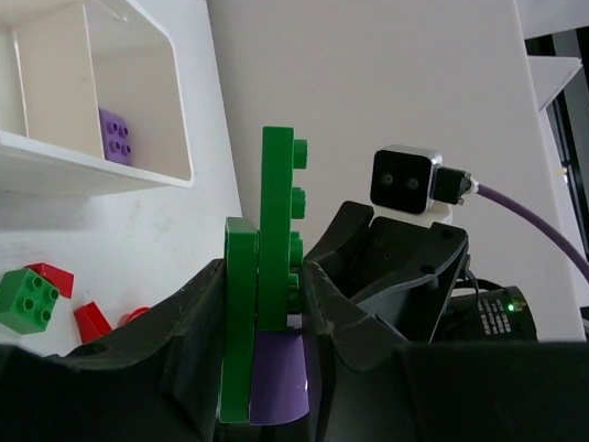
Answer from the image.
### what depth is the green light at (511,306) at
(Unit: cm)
From the lens, the green light at (511,306) is about 28.8 centimetres away.

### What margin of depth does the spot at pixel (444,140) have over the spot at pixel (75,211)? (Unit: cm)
From the viewpoint, the spot at pixel (444,140) is farther than the spot at pixel (75,211) by approximately 40.8 centimetres.

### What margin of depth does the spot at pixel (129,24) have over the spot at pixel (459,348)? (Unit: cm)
Subtracting the depth of the spot at pixel (459,348) from that of the spot at pixel (129,24) gives 30.8 centimetres.

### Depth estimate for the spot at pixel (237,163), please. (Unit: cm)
From where the picture was taken, the spot at pixel (237,163) is about 84.7 centimetres away.

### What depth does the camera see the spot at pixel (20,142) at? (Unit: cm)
The spot at pixel (20,142) lies at roughly 19.6 centimetres from the camera.

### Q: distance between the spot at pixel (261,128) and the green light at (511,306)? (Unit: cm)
The direct distance between the spot at pixel (261,128) and the green light at (511,306) works out to 63.6 centimetres.

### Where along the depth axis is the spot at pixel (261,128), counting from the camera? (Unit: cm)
From where the picture was taken, the spot at pixel (261,128) is about 83.9 centimetres away.

